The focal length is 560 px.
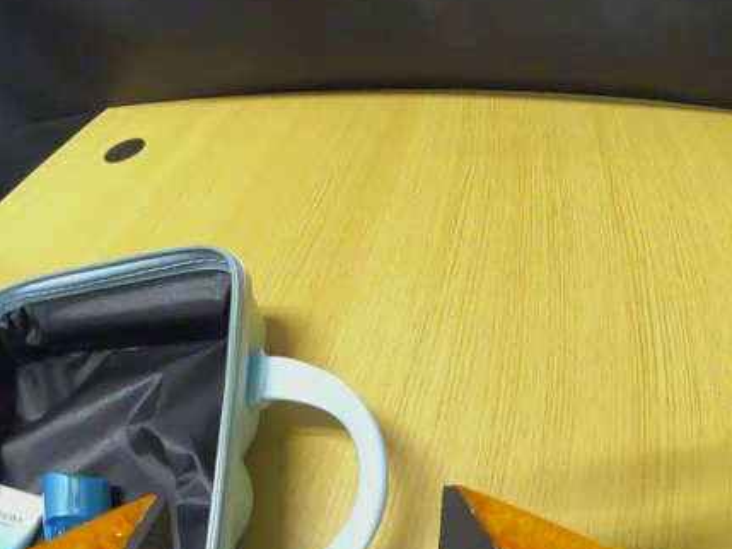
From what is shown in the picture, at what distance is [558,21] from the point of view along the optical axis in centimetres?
51.2

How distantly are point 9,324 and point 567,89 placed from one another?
24.77 inches

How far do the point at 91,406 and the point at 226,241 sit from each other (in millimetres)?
214

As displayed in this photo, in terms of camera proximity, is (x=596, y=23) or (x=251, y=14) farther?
(x=251, y=14)

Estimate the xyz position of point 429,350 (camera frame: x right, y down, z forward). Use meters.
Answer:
(0.042, 0.056, 0.359)

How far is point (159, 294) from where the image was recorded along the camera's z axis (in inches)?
13.81

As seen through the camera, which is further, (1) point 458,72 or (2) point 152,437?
(1) point 458,72

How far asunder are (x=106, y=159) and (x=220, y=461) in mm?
572

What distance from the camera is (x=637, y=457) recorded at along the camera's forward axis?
0.901ft

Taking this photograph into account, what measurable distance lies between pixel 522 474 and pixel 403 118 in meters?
0.454

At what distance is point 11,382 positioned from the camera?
35.0 centimetres

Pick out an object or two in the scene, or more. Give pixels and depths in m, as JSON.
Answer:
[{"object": "blue bottle", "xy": [74, 496], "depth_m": 0.252}, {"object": "wooden table", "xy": [604, 295], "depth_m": 0.369}]

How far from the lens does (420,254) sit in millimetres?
429

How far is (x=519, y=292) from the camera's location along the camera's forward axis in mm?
384

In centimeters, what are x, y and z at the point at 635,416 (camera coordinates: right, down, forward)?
(16.6, 9.5, 29.5)

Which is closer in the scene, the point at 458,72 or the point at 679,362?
the point at 679,362

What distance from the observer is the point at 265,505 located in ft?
0.950

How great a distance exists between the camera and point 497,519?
126 mm
